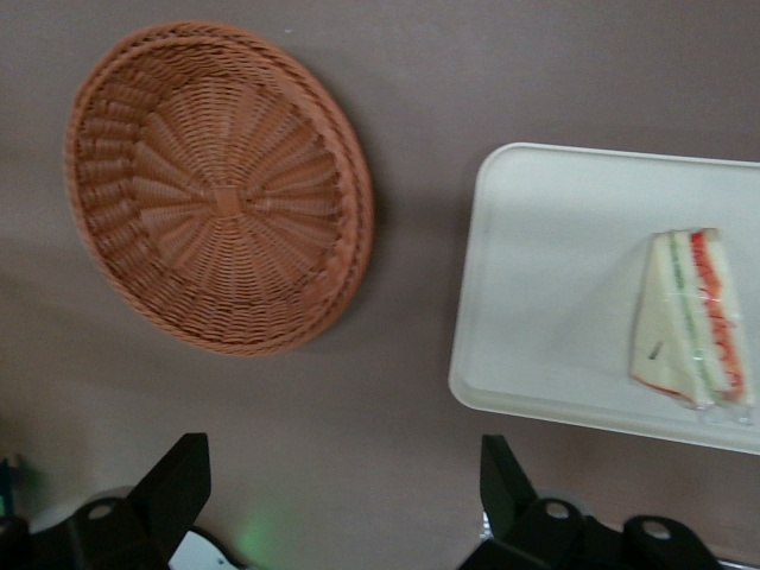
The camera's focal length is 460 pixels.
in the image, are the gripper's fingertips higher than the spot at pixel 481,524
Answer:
Yes.
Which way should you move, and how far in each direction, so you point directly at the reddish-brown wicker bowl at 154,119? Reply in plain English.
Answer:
Move 201 millimeters left and 167 millimeters up to align with the reddish-brown wicker bowl at 154,119.
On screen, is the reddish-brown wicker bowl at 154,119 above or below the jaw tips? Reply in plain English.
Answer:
The reddish-brown wicker bowl at 154,119 appears above the jaw tips in the frame.
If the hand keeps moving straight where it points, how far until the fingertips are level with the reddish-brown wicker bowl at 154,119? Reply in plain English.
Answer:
The reddish-brown wicker bowl at 154,119 is 300 millimeters ahead.
